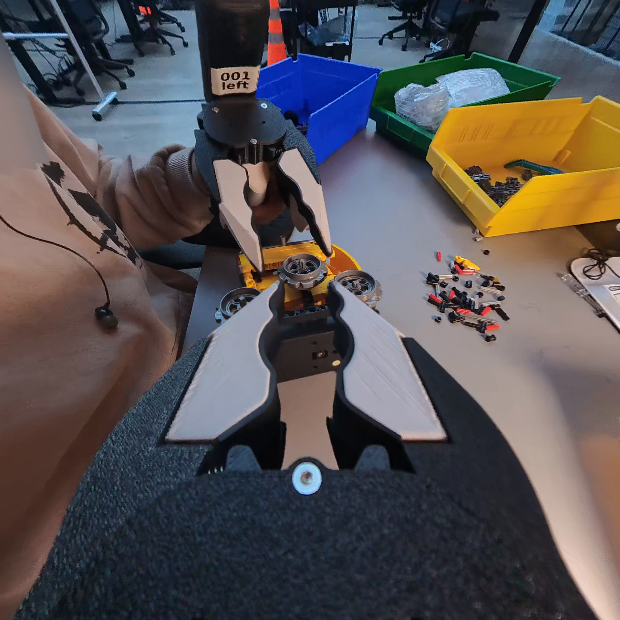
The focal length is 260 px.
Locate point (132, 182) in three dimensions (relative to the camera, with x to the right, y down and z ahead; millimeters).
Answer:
(-222, -158, 324)

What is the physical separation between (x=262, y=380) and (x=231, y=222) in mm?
165

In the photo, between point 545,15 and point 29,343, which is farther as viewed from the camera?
point 545,15

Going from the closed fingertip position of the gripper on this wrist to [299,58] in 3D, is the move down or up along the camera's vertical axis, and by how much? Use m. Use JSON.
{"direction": "up", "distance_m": 0.565}

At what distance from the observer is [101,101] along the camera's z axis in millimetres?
2505

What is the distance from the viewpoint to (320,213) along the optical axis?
0.729 ft

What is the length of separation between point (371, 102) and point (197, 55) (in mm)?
4296

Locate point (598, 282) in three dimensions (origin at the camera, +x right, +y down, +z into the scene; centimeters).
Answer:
(37.7, -3.6, 34.0)

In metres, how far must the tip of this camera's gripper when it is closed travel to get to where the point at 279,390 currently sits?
0.156

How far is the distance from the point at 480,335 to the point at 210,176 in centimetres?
32.7

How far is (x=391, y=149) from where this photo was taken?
0.559 metres

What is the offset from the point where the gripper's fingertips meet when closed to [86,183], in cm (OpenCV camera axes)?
(-27.4, -14.0, 16.6)

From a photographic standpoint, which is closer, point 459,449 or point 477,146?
point 459,449

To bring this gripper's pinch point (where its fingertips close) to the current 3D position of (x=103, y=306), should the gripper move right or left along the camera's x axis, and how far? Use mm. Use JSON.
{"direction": "left", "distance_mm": 178}

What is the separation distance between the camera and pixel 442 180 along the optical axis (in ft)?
1.448

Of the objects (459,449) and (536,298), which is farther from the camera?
(536,298)

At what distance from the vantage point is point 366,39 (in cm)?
372.9

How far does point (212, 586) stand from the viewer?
0.039 meters

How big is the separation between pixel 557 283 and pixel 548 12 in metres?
6.733

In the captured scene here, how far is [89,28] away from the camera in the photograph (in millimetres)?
2400

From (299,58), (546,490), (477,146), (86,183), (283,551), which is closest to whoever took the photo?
(283,551)

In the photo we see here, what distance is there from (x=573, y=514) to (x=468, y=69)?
859 mm

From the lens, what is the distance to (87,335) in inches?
8.05

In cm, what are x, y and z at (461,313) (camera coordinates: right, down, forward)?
(18.6, 0.4, 32.0)

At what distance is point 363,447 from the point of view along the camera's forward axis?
7.3cm

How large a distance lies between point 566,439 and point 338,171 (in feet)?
1.660

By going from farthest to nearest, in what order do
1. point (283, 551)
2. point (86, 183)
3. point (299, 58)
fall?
point (299, 58)
point (86, 183)
point (283, 551)
